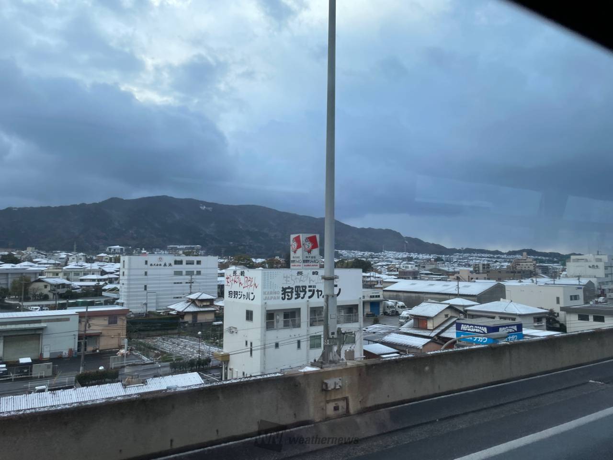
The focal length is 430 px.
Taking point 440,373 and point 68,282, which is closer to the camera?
point 440,373

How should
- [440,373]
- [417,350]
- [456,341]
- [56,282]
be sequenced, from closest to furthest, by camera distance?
[440,373] < [456,341] < [417,350] < [56,282]

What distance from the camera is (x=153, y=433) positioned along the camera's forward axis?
4801mm

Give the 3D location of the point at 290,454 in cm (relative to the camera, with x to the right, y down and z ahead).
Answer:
(-19, 262, 507)

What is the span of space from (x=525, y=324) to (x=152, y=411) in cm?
3532

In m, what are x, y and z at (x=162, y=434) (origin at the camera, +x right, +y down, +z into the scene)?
(-1.62, 2.29, 4.86)

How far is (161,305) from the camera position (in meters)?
68.7

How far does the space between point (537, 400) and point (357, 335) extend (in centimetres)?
2695

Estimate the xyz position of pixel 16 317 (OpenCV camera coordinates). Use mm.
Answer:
(-24160, 7282, 36031)

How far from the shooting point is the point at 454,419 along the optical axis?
6371 millimetres

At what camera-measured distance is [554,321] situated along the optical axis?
40.9 m

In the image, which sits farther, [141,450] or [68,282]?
[68,282]

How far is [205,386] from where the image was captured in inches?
205

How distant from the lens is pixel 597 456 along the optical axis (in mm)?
5031

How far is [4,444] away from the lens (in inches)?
160

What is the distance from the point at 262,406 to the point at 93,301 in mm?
65548

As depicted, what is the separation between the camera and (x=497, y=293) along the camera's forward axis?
184ft

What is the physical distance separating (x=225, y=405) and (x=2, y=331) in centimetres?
3790

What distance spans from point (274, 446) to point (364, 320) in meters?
55.8

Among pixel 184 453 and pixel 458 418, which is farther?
pixel 458 418

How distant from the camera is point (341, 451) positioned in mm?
5168

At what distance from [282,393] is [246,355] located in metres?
27.0

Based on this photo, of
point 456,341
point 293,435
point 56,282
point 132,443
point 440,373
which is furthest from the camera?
point 56,282
